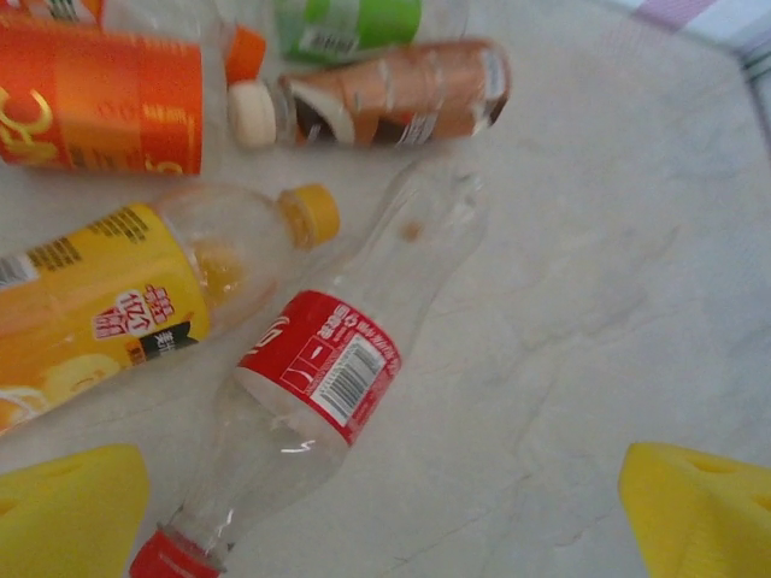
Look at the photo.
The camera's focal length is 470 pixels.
<question>If the arm carries something sideways from the ribbed white cap at <249, 101> to the orange-label bottle at <94, 101>, which direction does it move across the picture, right or left? Answer in JSON.</question>
<answer>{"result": "left"}</answer>
<question>In the camera image, with column numbers increasing rightward, does the ribbed white cap at <249, 101> have a larger or smaller column number than the gripper? Answer in JSON.</question>
<answer>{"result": "smaller"}</answer>
